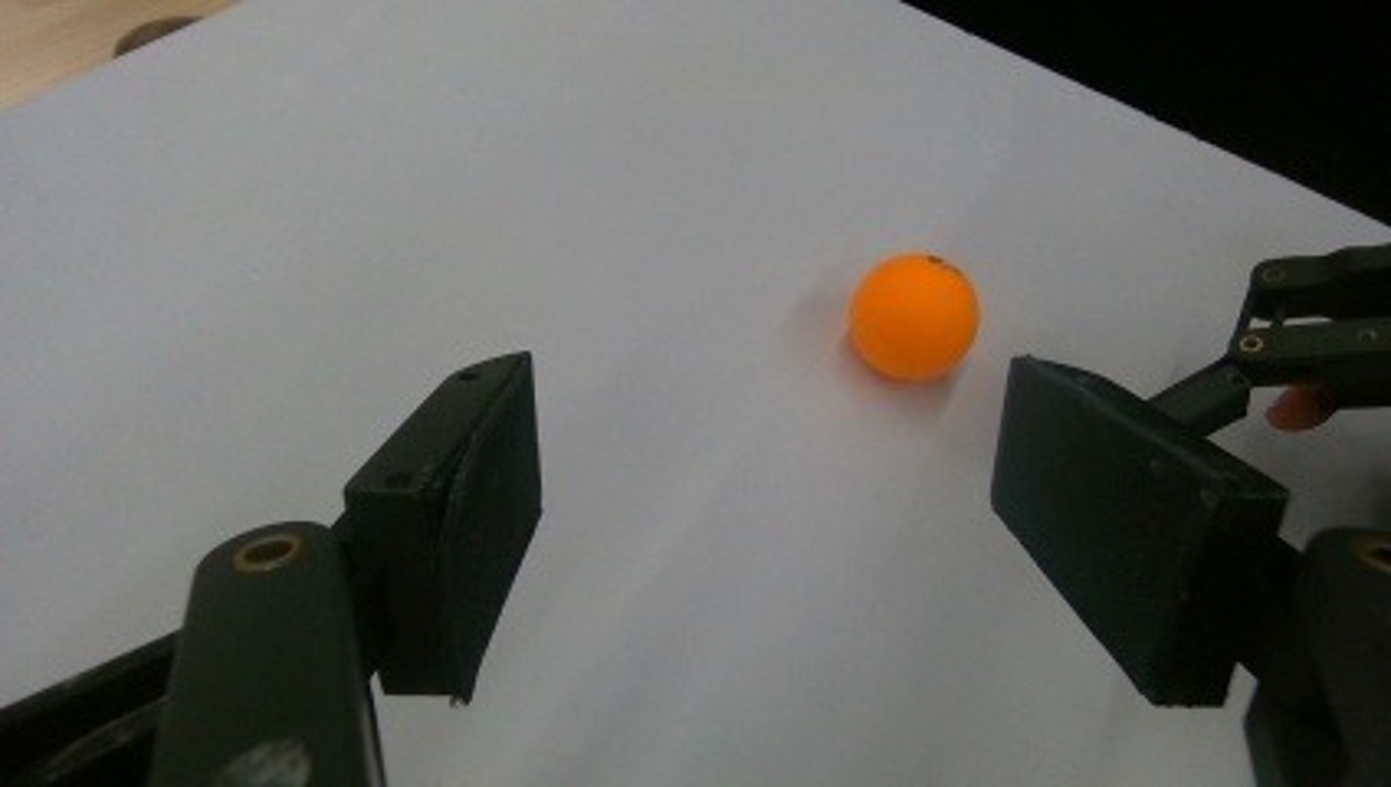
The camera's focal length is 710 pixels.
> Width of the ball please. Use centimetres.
3.9 cm.
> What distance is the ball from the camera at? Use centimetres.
21.3 cm.
